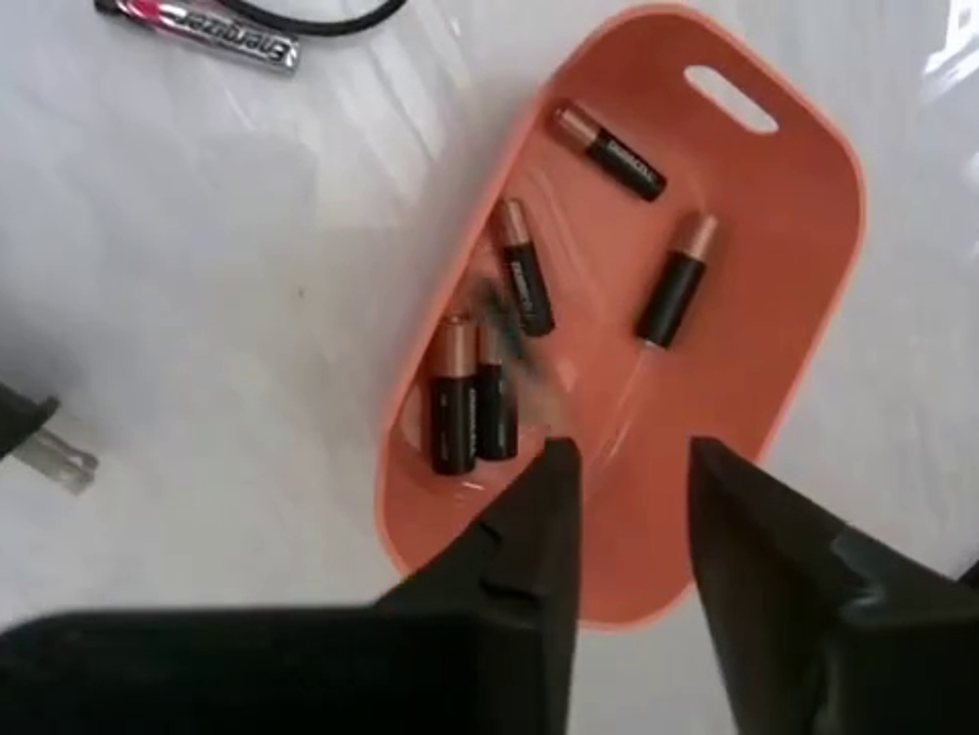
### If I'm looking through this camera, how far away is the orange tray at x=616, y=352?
23.4 cm.

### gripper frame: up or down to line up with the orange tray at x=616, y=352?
Down.

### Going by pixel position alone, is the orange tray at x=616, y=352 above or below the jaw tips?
Above.

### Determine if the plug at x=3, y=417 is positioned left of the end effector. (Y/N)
Y.

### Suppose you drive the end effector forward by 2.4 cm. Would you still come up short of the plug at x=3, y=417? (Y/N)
Y.

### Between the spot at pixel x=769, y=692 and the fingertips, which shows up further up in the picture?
The fingertips.

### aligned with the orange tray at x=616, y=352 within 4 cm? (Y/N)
Y.

